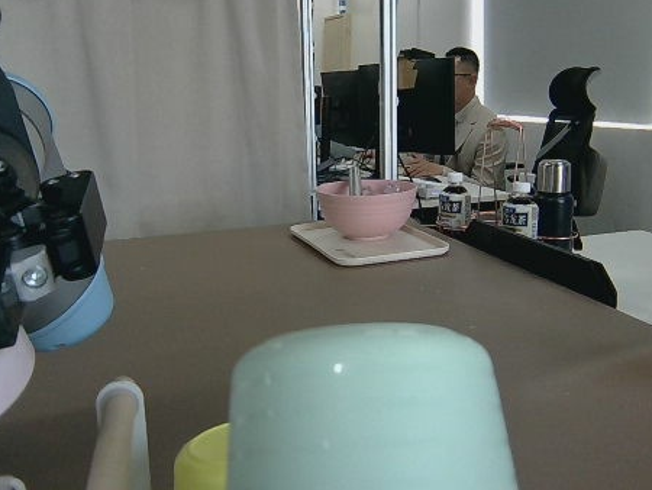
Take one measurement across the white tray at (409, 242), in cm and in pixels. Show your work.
True span ~ 25.8 cm
Edge pixels: (305, 242), (447, 247)
Span in pixels = sqrt((447 - 305)**2 + (247 - 242)**2) = 142 px
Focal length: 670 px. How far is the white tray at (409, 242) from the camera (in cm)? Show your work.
Depth = focal length * true span / span in pixels = 670 * 25.8 / 142 = 121.7 cm
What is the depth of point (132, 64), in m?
1.876
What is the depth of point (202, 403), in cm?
65.5
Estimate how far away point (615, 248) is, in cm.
157.0
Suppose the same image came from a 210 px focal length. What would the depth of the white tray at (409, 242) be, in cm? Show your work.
Depth = focal length * true span / span in pixels = 210 * 25.8 / 142 = 38.2 cm
